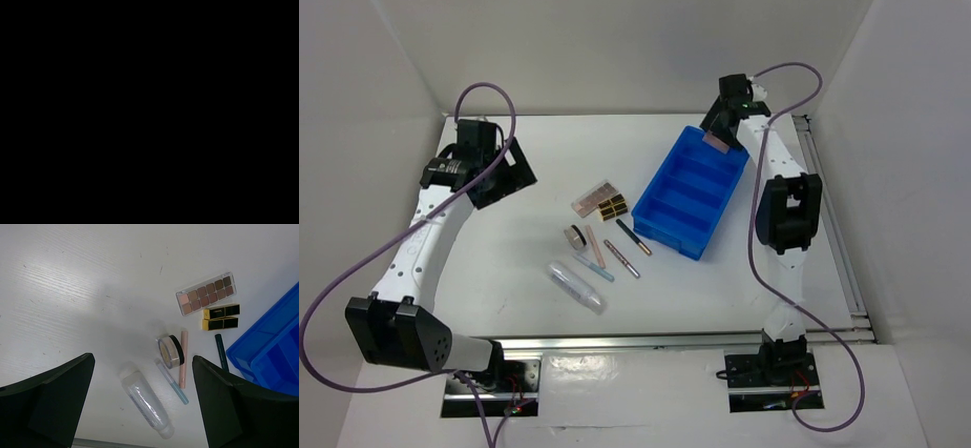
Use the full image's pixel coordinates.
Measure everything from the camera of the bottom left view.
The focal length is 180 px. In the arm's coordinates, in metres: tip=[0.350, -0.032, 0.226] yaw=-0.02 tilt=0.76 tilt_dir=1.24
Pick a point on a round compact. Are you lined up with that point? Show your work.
Round compact: pixel (170, 351)
Going straight down, the gripper lands at: (116, 328)
Error right in the image ≈ 0.091 m
Error up in the image ≈ -0.038 m
Image right, in the arm's axes = (cos(yaw), sin(yaw)) = (cos(-0.02), sin(-0.02)) = (1.000, -0.020)
Image up, in the arm's axes = (-sin(yaw), cos(yaw)) = (0.020, 1.000)
Move = error right × image right + error up × image up = 0.091 × (1.000, -0.020) + (-0.038) × (0.020, 1.000) = (0.090, -0.040) m
Target = tip + move = (0.350, -0.032) + (0.090, -0.040) = (0.440, -0.072) m
Length of the move = √(0.090² + (-0.040)²) = 0.098 m
Lined up (within 0.02 m)? 0.098 ≥ 0.02, so no
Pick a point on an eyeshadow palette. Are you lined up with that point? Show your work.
Eyeshadow palette: pixel (205, 293)
Going straight down, the gripper lands at: (116, 328)
Error right in the image ≈ 0.184 m
Error up in the image ≈ 0.069 m
Image right, in the arm's axes = (cos(yaw), sin(yaw)) = (cos(-0.02), sin(-0.02)) = (1.000, -0.020)
Image up, in the arm's axes = (-sin(yaw), cos(yaw)) = (0.020, 1.000)
Move = error right × image right + error up × image up = 0.184 × (1.000, -0.020) + 0.069 × (0.020, 1.000) = (0.185, 0.065) m
Target = tip + move = (0.350, -0.032) + (0.185, 0.065) = (0.535, 0.033) m
Length of the move = √(0.185² + 0.065²) = 0.196 m
Lined up (within 0.02 m)? 0.196 ≥ 0.02, so no
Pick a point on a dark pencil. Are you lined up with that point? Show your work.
Dark pencil: pixel (220, 351)
Going straight down, the gripper lands at: (116, 328)
Error right in the image ≈ 0.232 m
Error up in the image ≈ -0.058 m
Image right, in the arm's axes = (cos(yaw), sin(yaw)) = (cos(-0.02), sin(-0.02)) = (1.000, -0.020)
Image up, in the arm's axes = (-sin(yaw), cos(yaw)) = (0.020, 1.000)
Move = error right × image right + error up × image up = 0.232 × (1.000, -0.020) + (-0.058) × (0.020, 1.000) = (0.231, -0.063) m
Target = tip + move = (0.350, -0.032) + (0.231, -0.063) = (0.581, -0.095) m
Length of the move = √(0.231² + (-0.063)²) = 0.239 m
Lined up (within 0.02 m)? 0.239 ≥ 0.02, so no
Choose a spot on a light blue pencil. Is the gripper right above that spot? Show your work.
Light blue pencil: pixel (172, 382)
Going straight down, the gripper lands at: (116, 328)
Error right in the image ≈ 0.118 m
Error up in the image ≈ -0.122 m
Image right, in the arm's axes = (cos(yaw), sin(yaw)) = (cos(-0.02), sin(-0.02)) = (1.000, -0.020)
Image up, in the arm's axes = (-sin(yaw), cos(yaw)) = (0.020, 1.000)
Move = error right × image right + error up × image up = 0.118 × (1.000, -0.020) + (-0.122) × (0.020, 1.000) = (0.116, -0.124) m
Target = tip + move = (0.350, -0.032) + (0.116, -0.124) = (0.466, -0.156) m
Length of the move = √(0.116² + (-0.124)²) = 0.170 m
Lined up (within 0.02 m)? 0.170 ≥ 0.02, so no
